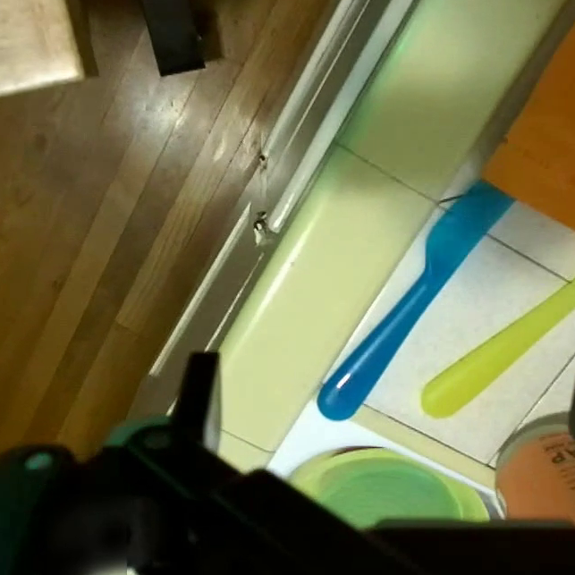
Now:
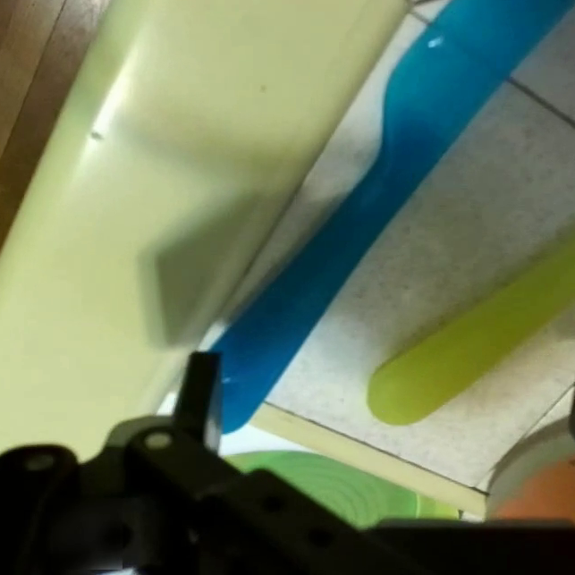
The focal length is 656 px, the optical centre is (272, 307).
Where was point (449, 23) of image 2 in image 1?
[456, 210]
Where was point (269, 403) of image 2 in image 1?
[365, 405]
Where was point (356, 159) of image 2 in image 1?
[411, 273]
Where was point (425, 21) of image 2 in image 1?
[444, 209]
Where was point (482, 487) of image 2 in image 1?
[492, 465]
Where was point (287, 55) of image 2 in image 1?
[380, 228]
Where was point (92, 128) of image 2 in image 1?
[289, 260]
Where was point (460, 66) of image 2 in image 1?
[460, 230]
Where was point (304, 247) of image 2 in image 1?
[386, 316]
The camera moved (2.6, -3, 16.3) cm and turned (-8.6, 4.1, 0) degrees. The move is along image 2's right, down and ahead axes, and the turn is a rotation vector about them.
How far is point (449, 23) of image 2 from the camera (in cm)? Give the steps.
In image 1: (456, 210)
Lens distortion: small
Corrected for the turn = (456, 210) rotated by (8.6, -4.1, 0) degrees = (412, 109)
Parallax in y = 109 - 23 = 86 px
Pixels from centre = 109 - 307 = -198 px
Depth = (focal length × move down - pixels from centre × move ahead) / parallax = (656 × (-3) - (-198) × 16.3) / 86 = (-1968 - (-3227.4)) / 86 = 1259.4 / 86 = 14.6 cm
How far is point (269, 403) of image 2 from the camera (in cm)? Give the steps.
In image 1: (365, 405)
Lens distortion: small
Corrected for the turn = (365, 405) rotated by (8.6, -4.1, 0) degrees = (317, 305)
Parallax in y = 305 - 403 = -98 px
Pixels from centre = 305 - 307 = -2 px
Depth = (focal length × move down - pixels from centre × move ahead) / parallax = (656 × (-3) - (-2) × 16.3) / (-98) = (-1968 - (-32.6)) / (-98) = -1935.4 / (-98) = 19.7 cm
